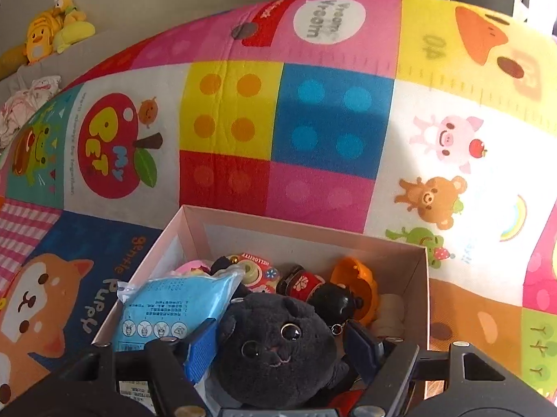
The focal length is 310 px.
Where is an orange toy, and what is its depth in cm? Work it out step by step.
Location: (351, 274)
Edges: (340, 261), (375, 313)
Size in pixels = √((375 - 340)² + (313 - 261)²) = 63 px
True size ≈ 4.8 cm
Depth = focal length · true size / size in pixels = 310 · 4.8 / 63 = 23.6 cm
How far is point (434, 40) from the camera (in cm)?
20.2
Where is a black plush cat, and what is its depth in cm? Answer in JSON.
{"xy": [276, 357], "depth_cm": 11.5}
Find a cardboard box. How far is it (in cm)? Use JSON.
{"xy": [199, 232], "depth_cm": 25.1}
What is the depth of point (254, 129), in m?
0.267
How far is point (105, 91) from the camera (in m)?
0.295
